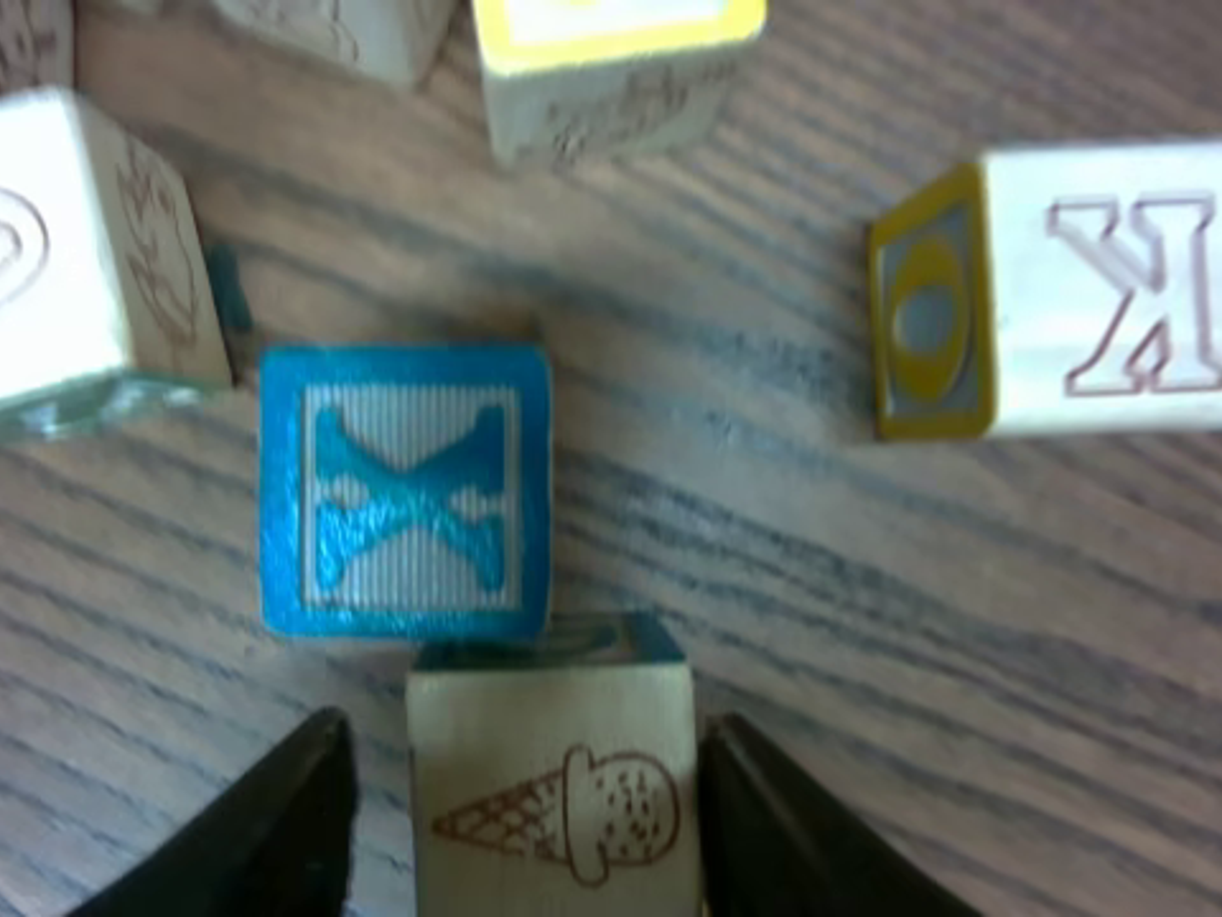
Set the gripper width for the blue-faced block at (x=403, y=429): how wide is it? 2.9 cm
